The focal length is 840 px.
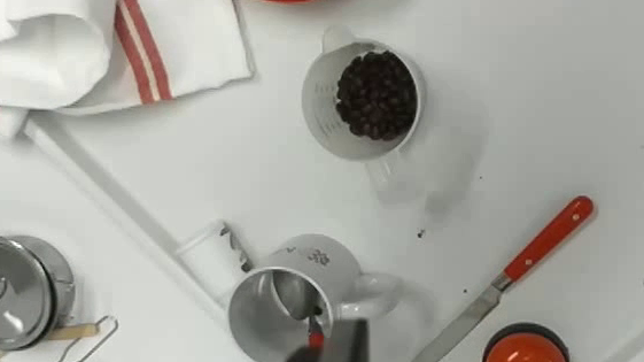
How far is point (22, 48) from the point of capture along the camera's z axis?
69.2 centimetres

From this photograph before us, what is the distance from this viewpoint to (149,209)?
0.735 meters

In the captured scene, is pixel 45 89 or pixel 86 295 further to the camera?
pixel 86 295

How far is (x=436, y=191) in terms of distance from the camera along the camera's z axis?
0.667 meters

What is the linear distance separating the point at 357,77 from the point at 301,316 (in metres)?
0.205

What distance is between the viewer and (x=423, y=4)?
2.143ft

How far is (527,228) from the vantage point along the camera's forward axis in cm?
65.1

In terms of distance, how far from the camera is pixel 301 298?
69.9 cm

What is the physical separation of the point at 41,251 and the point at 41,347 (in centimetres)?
9.7

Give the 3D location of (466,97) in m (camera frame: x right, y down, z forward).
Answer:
(0.112, -0.065, 0.651)

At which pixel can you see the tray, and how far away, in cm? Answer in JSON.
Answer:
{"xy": [619, 130], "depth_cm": 62.2}

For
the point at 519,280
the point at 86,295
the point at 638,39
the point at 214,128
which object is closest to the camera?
the point at 638,39

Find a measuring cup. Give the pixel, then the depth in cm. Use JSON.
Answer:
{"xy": [325, 112], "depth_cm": 63.6}

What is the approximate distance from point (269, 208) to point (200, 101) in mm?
102

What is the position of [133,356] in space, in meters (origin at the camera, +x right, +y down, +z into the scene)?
(-0.166, 0.157, 0.767)

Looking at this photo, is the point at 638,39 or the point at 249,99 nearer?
the point at 638,39

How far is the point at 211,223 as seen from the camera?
717 millimetres

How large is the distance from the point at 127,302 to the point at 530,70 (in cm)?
39.8

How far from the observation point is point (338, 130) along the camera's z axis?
2.119ft

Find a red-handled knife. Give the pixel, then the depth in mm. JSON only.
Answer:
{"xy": [542, 238], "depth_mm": 635}
